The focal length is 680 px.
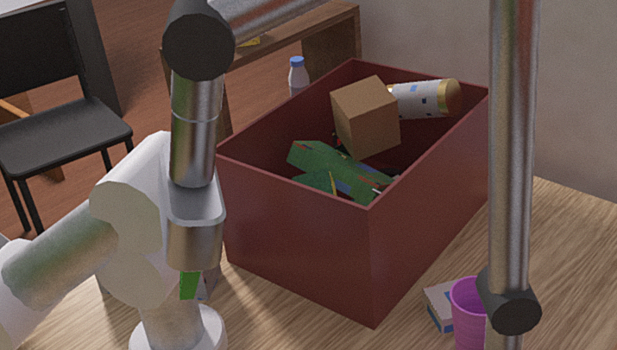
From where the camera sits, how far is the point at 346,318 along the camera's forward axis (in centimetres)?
102.9

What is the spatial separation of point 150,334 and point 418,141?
24.58 inches

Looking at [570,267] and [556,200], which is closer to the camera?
[570,267]

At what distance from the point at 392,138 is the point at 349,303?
28.4 cm

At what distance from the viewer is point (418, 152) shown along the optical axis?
130.7cm

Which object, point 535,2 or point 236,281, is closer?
point 535,2

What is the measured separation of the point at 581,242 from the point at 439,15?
51.6 cm

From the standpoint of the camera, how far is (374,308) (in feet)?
3.229

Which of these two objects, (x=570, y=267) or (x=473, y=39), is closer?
(x=570, y=267)

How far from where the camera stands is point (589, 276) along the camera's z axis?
1055 mm

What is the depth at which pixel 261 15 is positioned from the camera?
534mm

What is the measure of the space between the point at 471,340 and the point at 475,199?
357 mm

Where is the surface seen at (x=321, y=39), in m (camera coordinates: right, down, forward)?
(0.028, -0.296, 1.478)

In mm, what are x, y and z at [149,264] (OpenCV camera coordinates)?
(-193, 109, 827)

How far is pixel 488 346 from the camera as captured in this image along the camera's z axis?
0.800 m

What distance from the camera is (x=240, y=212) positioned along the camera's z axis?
1.070 m

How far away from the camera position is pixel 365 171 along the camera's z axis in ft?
3.653
